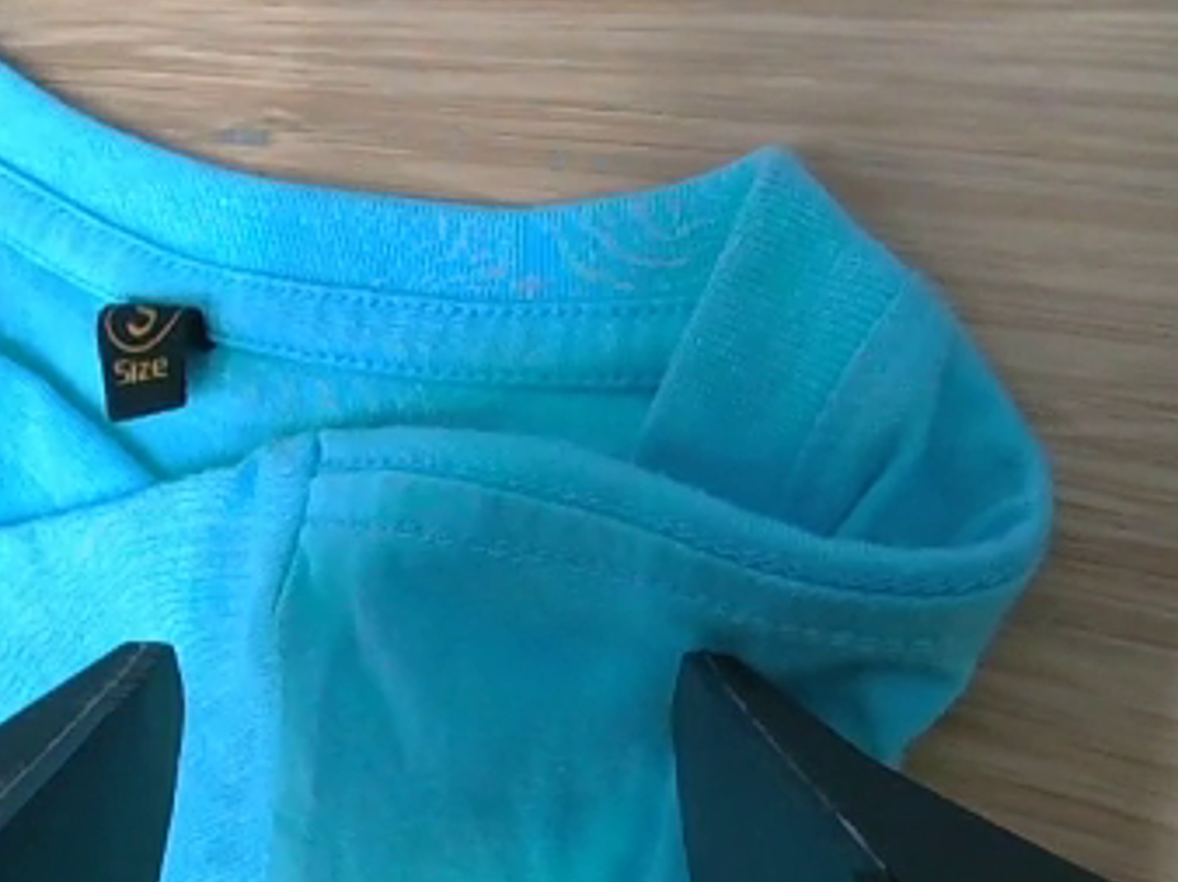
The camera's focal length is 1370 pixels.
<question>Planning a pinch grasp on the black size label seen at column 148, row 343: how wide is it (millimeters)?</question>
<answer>11 mm</answer>
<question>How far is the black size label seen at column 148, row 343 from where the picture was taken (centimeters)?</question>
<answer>17.7 cm</answer>
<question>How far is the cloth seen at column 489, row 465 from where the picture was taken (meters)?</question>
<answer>0.150 m</answer>
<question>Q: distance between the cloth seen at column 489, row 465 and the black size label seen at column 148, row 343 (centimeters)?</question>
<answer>5.4 cm</answer>
